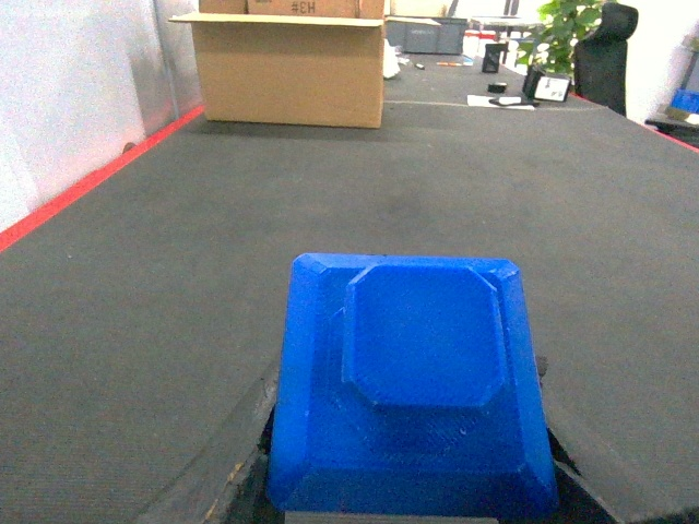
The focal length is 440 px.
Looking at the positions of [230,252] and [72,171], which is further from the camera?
[72,171]

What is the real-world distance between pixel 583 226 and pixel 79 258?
0.724 meters

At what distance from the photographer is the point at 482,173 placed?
0.885 meters

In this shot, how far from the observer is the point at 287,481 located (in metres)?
0.064

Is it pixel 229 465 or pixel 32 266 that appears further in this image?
pixel 32 266

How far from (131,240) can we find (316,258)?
61.1cm

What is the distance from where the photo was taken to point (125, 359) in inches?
16.18

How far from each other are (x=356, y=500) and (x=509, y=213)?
71.2cm

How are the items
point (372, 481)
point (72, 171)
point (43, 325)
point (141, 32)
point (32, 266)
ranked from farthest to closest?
point (141, 32) > point (72, 171) > point (32, 266) > point (43, 325) > point (372, 481)

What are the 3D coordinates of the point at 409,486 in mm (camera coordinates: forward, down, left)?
(67, 32, -8)

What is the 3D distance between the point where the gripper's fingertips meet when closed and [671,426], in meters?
0.376

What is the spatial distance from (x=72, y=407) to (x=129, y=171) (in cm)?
59.7

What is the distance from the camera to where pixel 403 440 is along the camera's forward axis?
6.6cm

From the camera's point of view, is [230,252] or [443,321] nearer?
[443,321]

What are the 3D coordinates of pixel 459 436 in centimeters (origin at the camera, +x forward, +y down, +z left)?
(6.6, 2.5, -1.5)

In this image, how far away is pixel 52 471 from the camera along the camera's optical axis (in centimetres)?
31.6

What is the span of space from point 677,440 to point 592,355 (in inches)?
3.95

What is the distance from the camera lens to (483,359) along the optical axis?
0.070 meters

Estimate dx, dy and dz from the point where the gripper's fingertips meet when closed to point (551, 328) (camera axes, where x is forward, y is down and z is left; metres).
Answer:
(0.365, 0.036, -0.194)

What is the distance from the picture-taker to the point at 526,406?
69 millimetres

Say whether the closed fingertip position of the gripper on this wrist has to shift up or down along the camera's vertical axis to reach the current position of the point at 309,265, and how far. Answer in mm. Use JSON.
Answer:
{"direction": "up", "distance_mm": 24}

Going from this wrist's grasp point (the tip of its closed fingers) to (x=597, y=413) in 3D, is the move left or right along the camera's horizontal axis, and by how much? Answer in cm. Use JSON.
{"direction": "right", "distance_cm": 19.3}

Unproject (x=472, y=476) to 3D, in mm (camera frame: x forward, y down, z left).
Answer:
(65, 30, -17)

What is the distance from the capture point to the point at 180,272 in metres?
0.542

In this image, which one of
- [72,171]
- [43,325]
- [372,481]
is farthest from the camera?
[72,171]

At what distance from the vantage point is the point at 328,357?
0.237ft

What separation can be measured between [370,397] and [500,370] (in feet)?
0.067
